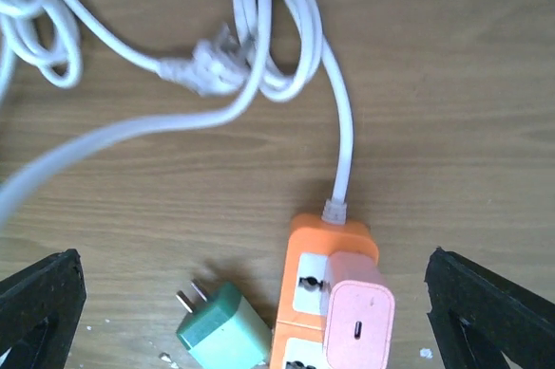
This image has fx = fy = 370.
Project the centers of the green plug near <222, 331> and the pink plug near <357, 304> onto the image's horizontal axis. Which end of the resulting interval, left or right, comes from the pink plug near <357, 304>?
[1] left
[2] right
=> [2]
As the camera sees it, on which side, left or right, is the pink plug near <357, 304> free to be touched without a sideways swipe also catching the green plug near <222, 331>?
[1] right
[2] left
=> [1]
